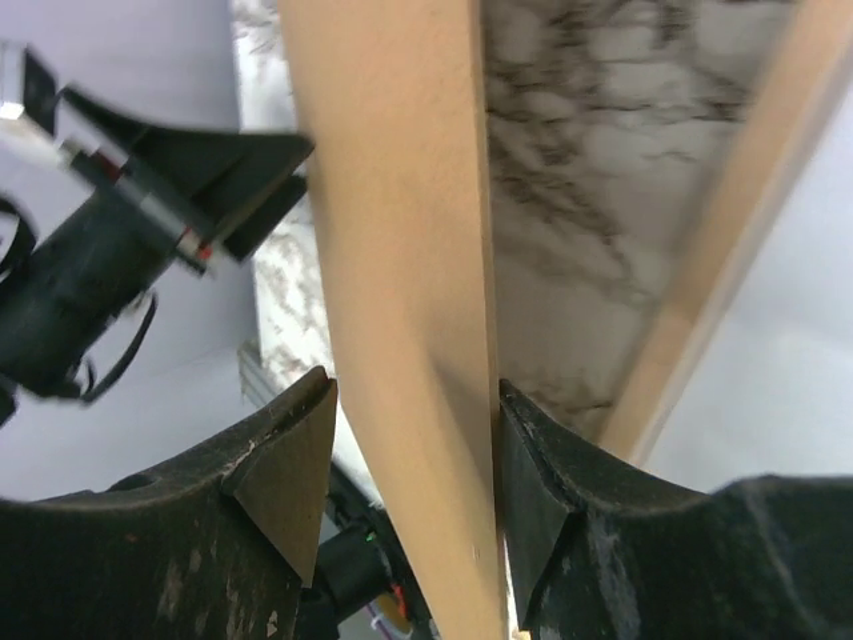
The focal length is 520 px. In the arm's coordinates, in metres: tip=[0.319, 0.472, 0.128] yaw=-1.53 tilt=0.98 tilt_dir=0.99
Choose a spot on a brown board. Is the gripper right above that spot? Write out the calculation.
Brown board: at (807, 79)
Where the gripper would land: (448, 377)
Error right in the picture: about 0.049 m
Error up in the picture: about 0.082 m
Picture right, in the arm's axes = (cos(yaw), sin(yaw)) = (cos(-1.53), sin(-1.53)) = (0.041, -0.999)
Picture up, in the arm's axes = (-sin(yaw), cos(yaw)) = (0.999, 0.041)
Move = error right * picture right + error up * picture up = 0.049 * (0.041, -0.999) + 0.082 * (0.999, 0.041) = (0.084, -0.046) m
Goal = tip + move = (0.319, 0.472) + (0.084, -0.046) = (0.403, 0.426) m
Length of the move = sqrt(0.084^2 + (-0.046)^2) = 0.096 m
Lined up (within 0.02 m)? 0.096 >= 0.02, so no
